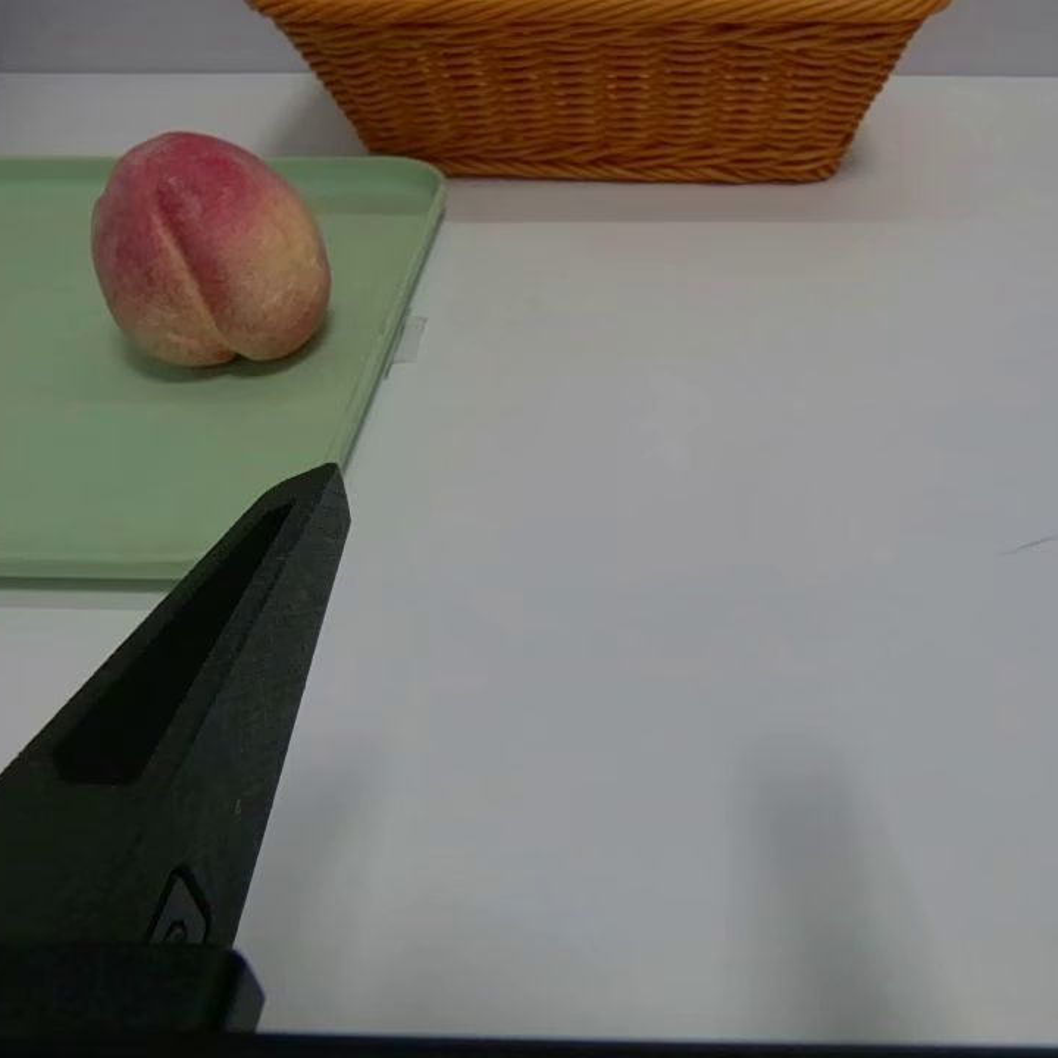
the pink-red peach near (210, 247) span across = 0.07 m
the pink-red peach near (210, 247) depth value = 0.29 m
